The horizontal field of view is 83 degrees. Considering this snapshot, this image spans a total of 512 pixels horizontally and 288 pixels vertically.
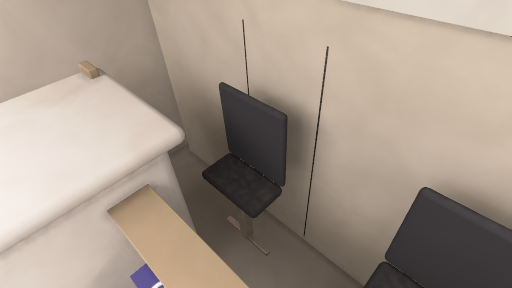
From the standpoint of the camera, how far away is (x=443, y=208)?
0.885 m

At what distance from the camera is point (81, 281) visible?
3.857 ft

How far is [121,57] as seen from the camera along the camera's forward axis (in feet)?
6.980

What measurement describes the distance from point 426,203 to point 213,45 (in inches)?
53.24

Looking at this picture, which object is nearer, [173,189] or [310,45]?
[310,45]

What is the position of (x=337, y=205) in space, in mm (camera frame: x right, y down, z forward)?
(467, 352, 1652)

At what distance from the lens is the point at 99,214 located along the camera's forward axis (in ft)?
3.571

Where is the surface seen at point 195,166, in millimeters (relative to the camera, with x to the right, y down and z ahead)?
(-585, 218, 2792)

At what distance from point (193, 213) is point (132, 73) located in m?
1.219

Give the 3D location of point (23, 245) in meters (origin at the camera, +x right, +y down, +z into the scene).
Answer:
(-0.749, 0.327, 0.930)

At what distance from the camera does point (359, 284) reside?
1927 mm

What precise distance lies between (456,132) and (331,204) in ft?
2.799

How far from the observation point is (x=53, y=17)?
1.730 meters

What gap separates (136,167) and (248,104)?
0.560 m

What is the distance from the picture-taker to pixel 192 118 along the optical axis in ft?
8.135

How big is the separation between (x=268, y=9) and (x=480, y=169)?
1.017 m

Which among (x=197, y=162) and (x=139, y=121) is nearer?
(x=139, y=121)

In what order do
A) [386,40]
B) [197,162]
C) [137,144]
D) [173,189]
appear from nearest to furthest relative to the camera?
[386,40]
[137,144]
[173,189]
[197,162]

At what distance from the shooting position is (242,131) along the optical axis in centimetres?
151.5

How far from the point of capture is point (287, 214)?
2.153 metres

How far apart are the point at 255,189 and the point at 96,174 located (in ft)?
2.581

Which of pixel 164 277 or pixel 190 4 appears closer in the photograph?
pixel 164 277

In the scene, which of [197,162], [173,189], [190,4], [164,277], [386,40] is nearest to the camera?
[164,277]
